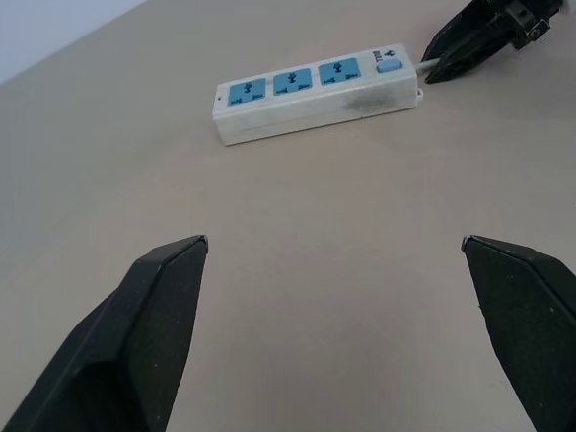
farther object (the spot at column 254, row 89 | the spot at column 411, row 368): spot at column 254, row 89
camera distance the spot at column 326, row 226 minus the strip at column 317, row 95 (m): -0.052
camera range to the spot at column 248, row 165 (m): 0.328
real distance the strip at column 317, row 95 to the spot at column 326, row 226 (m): 0.118
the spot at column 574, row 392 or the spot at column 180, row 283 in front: spot at column 574, row 392
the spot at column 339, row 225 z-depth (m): 0.264
